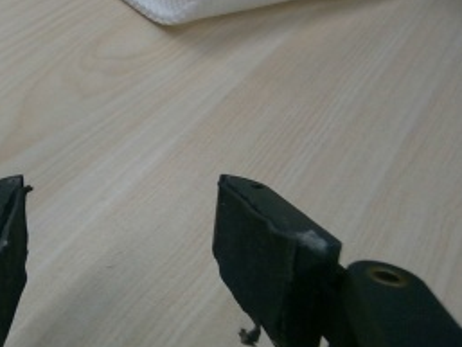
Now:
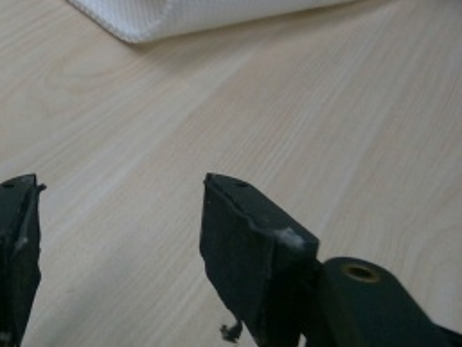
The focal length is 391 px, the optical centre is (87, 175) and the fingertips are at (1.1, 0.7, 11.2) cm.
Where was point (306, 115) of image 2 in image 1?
[345, 97]
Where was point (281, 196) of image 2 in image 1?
[319, 179]
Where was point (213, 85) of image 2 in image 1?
[248, 67]
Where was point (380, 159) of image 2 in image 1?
[422, 141]
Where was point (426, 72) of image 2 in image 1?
out of view
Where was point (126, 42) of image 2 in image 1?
[160, 24]
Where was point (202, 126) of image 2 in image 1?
[238, 108]
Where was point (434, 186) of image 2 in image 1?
out of view
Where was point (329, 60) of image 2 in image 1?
[369, 41]
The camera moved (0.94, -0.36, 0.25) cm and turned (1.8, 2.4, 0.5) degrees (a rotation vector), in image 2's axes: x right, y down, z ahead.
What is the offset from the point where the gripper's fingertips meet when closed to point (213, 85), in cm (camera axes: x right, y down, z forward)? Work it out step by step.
In image 1: (248, 67)
Lens distortion: small, but there's too little parallax to triangulate reliably
Estimated depth ~ 22.0 cm
Right of the camera = (x - centre x) * depth / focal length = (213 - 87) * 22.0 / 391 = 7.1 cm
Down from the camera = (y - centre y) * depth / focal length = (85 - 175) * 22.0 / 391 = -5.1 cm
Offset = (right, down, depth) - fingertips = (7.1, -5.1, 22.0) - (1.1, 0.7, 11.2) = (6.0, -5.8, 10.8) cm
If I closed now, would that point be between the fingertips? no
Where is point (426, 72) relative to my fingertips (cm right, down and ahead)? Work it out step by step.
In image 1: out of view, so can't triangulate
Estimated depth ~ 24.5 cm
Right of the camera ~ 21.5 cm
Down from the camera ~ -6.5 cm
Offset = (right, down, depth) - fingertips = (21.5, -6.5, 24.5) - (1.1, 0.7, 11.2) = (20.4, -7.2, 13.3) cm
If I closed now, would that point be between the fingertips? no
